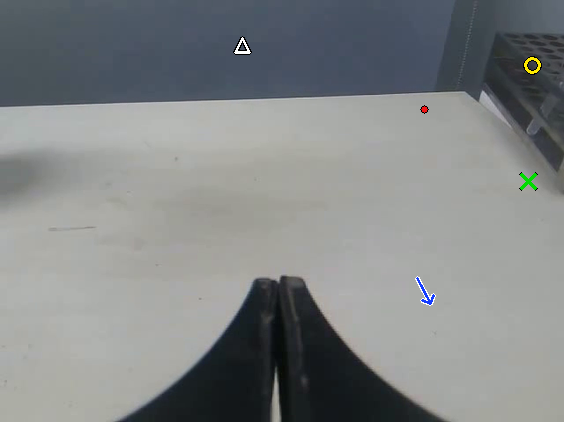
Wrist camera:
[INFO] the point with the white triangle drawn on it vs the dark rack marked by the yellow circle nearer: the dark rack marked by the yellow circle
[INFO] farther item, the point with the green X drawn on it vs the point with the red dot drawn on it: the point with the red dot drawn on it
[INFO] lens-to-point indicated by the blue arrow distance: 34 cm
